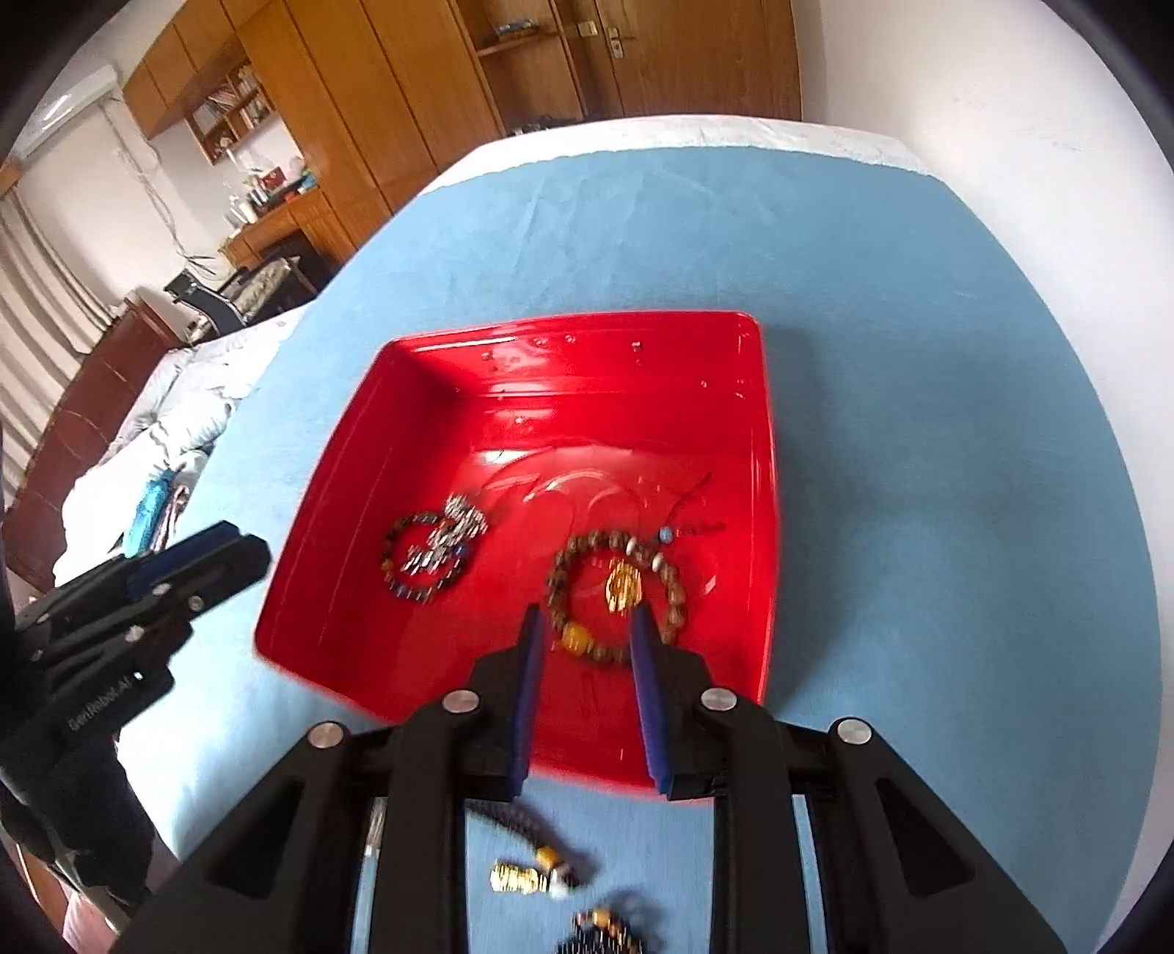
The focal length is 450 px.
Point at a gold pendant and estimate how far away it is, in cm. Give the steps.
Position in the image: (621, 588)
Edges: (623, 558), (623, 615)
Size in the image = 615 − 558 = 57 px
True size ≈ 2.9 cm
Distance = focal length × true size ÷ size in the image = 450 × 2.9 ÷ 57 = 22.9 cm
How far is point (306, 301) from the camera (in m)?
1.847
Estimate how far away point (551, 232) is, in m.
0.444
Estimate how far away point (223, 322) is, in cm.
158.6
